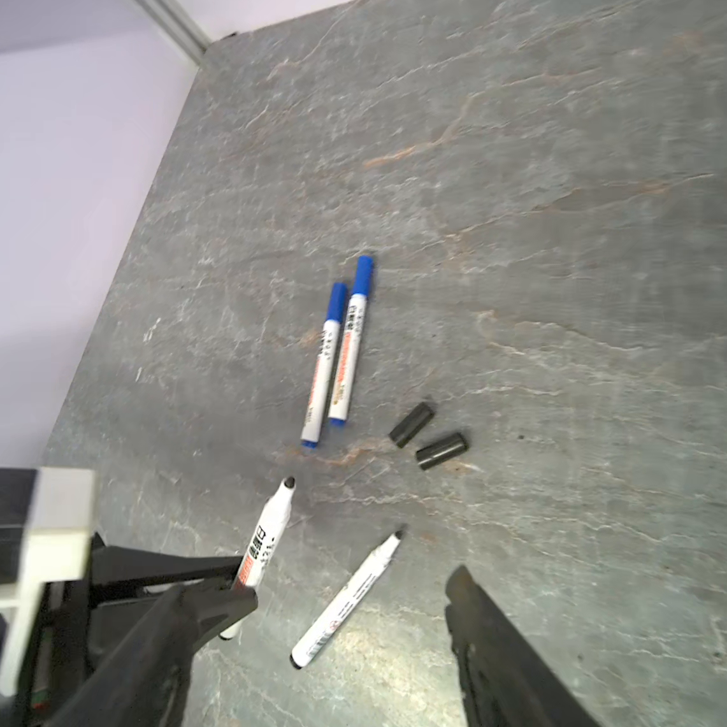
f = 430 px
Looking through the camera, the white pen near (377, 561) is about two hundred ninety-nine millimetres away.
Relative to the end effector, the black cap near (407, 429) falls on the right.
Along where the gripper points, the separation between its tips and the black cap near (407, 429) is one hundred ninety-four millimetres.
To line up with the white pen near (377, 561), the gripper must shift right.
